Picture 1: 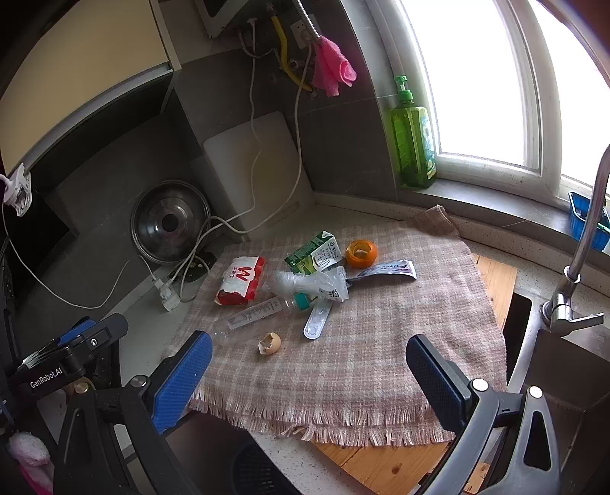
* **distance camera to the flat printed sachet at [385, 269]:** 421 millimetres.
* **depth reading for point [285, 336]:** 414 millimetres.
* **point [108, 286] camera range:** 638 millimetres.
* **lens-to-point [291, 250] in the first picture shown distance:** 626 millimetres.
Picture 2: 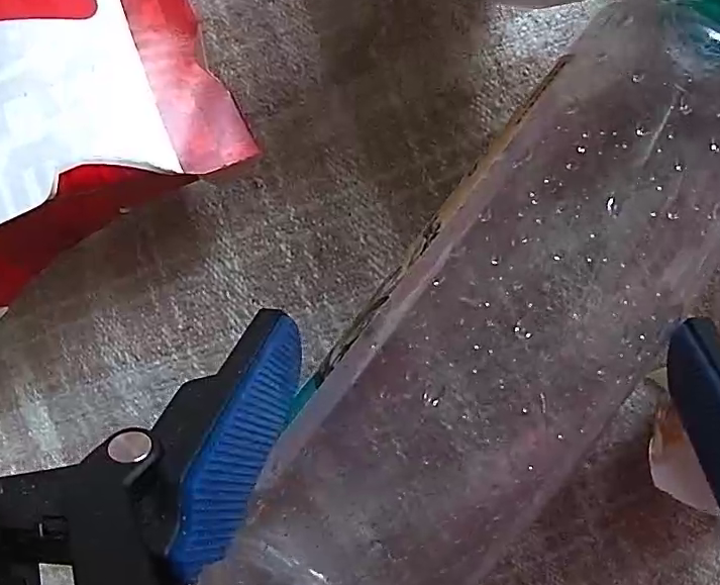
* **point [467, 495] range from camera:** 107 millimetres.
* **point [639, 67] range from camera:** 111 millimetres.
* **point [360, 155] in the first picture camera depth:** 573 millimetres.
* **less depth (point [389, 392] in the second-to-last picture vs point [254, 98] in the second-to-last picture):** Point [389, 392] in the second-to-last picture.
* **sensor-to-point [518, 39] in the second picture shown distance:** 150 millimetres.
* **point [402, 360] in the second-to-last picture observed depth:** 295 millimetres.
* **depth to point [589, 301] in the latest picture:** 106 millimetres.
